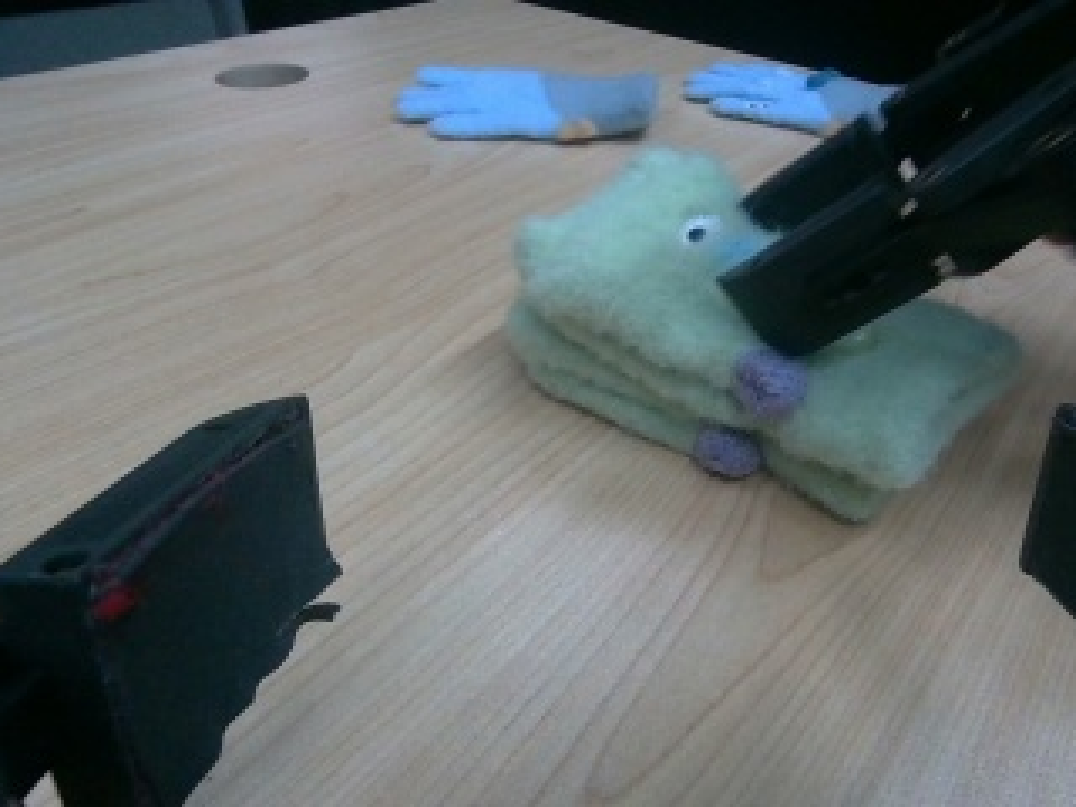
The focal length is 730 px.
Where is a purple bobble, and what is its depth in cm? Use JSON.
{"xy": [771, 378], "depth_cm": 15.8}
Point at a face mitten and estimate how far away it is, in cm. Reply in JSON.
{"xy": [472, 102], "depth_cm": 36.2}
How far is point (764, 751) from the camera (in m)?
0.127
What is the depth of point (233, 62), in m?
0.428
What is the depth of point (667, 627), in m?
0.146
